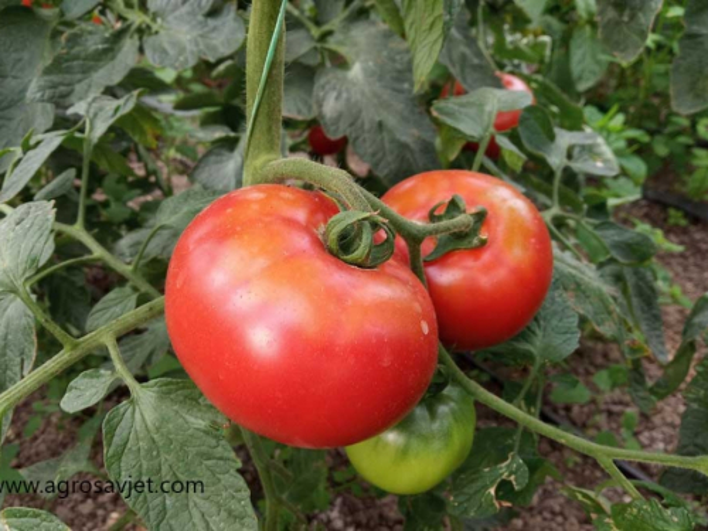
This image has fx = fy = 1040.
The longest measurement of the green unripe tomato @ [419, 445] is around 52 mm.
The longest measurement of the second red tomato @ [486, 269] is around 71 mm.
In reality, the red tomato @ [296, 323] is 92 mm wide.
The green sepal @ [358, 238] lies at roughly 342 mm from the camera.
